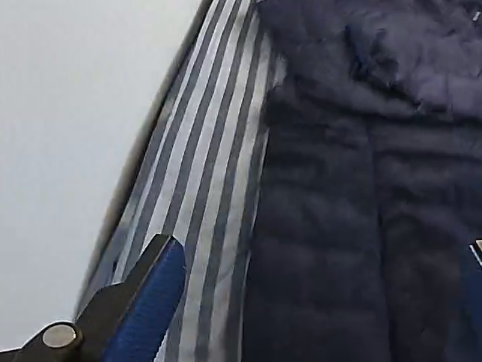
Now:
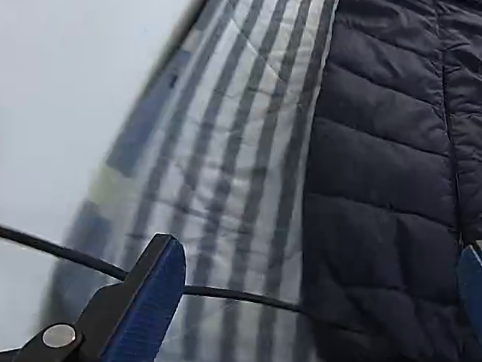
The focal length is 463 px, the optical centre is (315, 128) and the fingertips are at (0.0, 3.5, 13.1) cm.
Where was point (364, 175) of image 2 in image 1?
[299, 347]
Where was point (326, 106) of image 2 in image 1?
[257, 279]
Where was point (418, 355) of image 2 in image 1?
out of view
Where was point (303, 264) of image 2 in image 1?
out of view
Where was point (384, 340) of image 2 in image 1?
out of view
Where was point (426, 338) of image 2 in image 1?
out of view
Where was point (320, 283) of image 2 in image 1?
out of view
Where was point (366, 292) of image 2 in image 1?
out of view
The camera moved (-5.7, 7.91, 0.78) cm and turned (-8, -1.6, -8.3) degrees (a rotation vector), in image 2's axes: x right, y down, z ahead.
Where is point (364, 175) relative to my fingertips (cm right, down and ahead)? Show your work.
Match in image 1: (299, 347)
Lens distortion: too large to triangulate
Depth ≈ 31.9 cm
Right of the camera = (x - centre x) · depth / focal length = (364 - 315) · 31.9 / 463 = 3.4 cm
Down from the camera = (y - centre y) · depth / focal length = (175 - 128) · 31.9 / 463 = 3.2 cm
From the fingertips = (right, down, depth) - fingertips = (3.4, 3.2, 31.9) - (0.0, 3.5, 13.1) = (3.4, -0.3, 18.8) cm
Between the fingers? no
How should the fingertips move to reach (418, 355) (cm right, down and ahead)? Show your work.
Match in image 1: out of view, so can't triangulate
Depth ≈ 25.7 cm
Right of the camera ≈ 6.4 cm
Down from the camera ≈ 14.1 cm
From the fingertips = (right, down, depth) - fingertips = (6.4, 14.1, 25.7) - (0.0, 3.5, 13.1) = (6.4, 10.6, 12.6) cm
Between the fingers? no
